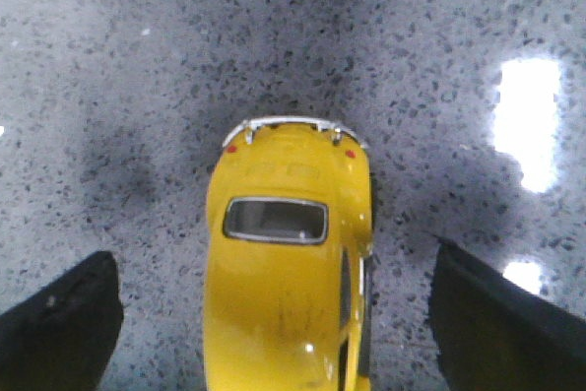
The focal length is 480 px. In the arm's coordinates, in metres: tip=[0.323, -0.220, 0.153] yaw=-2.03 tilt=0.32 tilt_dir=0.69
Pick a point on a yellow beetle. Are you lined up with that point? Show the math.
Yellow beetle: at (287, 306)
Where the gripper would land: (269, 307)
Offset right in the image ~ 0.006 m
Offset up in the image ~ 0.004 m
Image right, in the arm's axes = (cos(yaw), sin(yaw)) = (cos(-2.03), sin(-2.03)) = (-0.443, -0.896)
Image up, in the arm's axes = (-sin(yaw), cos(yaw)) = (0.896, -0.443)
Move = offset right * image right + offset up * image up = 0.006 * (-0.443, -0.896) + 0.004 * (0.896, -0.443) = (0.001, -0.007) m
Target = tip + move = (0.323, -0.220) + (0.001, -0.007) = (0.324, -0.227) m
Length of the move = sqrt(0.001**2 + (-0.007)**2) = 0.007 m
Lined up (within 0.02 m)? 0.007 < 0.02, so yes
